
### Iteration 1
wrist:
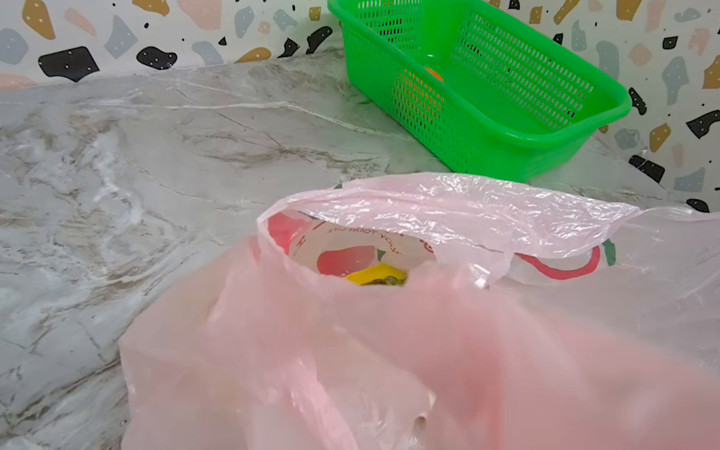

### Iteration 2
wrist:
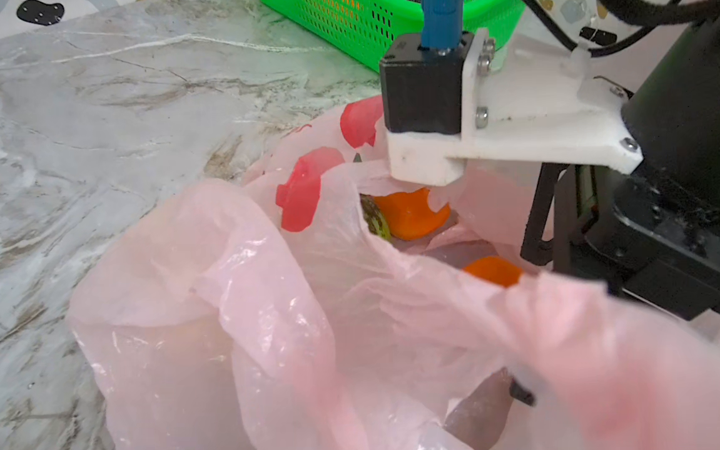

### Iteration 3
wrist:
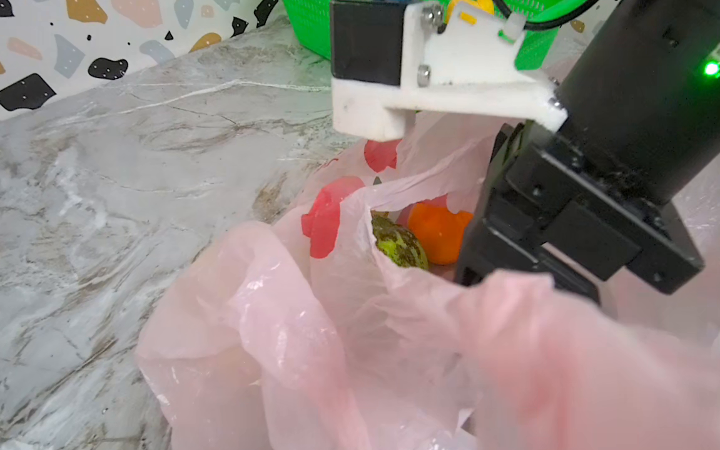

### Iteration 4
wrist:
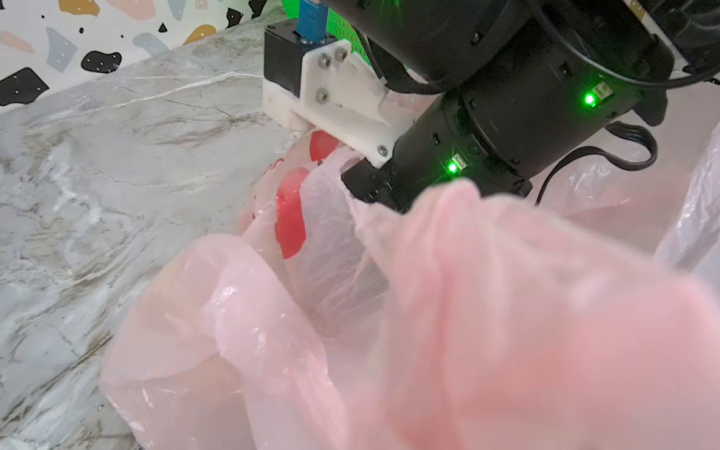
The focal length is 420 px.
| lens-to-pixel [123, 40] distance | 62 cm |
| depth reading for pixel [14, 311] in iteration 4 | 34 cm |
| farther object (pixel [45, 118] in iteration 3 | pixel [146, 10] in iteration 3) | pixel [146, 10] in iteration 3 |
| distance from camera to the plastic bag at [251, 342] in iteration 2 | 13 cm |
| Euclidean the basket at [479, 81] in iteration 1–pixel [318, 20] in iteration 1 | 27 cm |
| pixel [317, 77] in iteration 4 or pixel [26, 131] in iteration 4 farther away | pixel [26, 131] in iteration 4 |
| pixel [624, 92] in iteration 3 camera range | 13 cm |
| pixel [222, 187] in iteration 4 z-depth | 42 cm |
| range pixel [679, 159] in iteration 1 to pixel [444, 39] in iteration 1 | 41 cm |
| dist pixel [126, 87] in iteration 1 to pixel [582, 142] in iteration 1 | 55 cm |
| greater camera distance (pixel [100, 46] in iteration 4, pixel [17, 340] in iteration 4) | pixel [100, 46] in iteration 4 |
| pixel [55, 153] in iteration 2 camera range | 40 cm |
